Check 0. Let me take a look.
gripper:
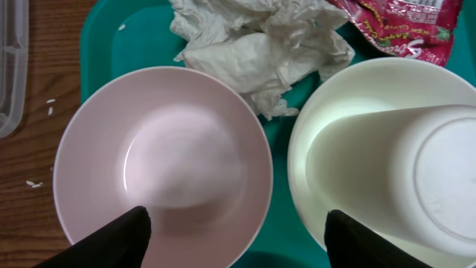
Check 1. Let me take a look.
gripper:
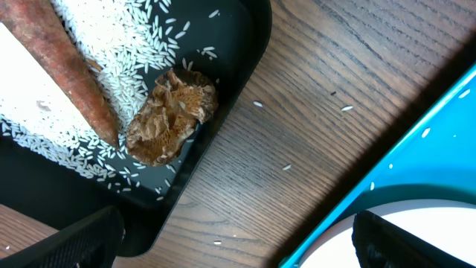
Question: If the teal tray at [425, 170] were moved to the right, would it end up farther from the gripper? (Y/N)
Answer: Y

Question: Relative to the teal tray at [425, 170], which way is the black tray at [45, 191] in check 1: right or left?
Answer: left

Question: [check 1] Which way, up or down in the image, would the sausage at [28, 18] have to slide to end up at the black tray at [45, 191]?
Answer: down

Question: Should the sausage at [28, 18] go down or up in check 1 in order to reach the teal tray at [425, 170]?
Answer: down

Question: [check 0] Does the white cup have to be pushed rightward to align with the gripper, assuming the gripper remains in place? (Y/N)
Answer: N

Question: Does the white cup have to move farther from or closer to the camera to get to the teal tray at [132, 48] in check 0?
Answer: farther

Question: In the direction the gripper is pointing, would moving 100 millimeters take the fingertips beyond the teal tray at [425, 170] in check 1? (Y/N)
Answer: Y

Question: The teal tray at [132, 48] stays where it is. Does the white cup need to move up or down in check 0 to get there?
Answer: up

